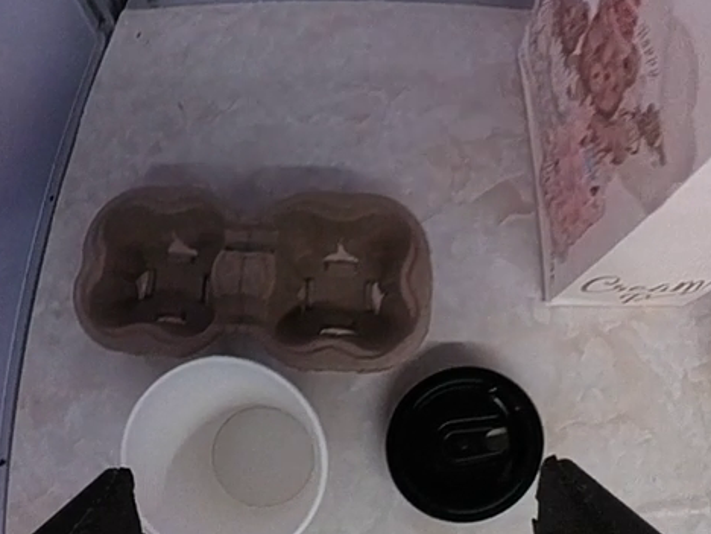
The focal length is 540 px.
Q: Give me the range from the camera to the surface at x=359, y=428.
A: 31.6cm
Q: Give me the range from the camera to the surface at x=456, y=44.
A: 40.9cm
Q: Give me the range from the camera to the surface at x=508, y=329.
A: 33.4cm
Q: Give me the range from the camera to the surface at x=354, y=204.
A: 31.5cm
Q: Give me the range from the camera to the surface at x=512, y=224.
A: 35.7cm
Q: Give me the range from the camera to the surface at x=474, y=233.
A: 35.5cm
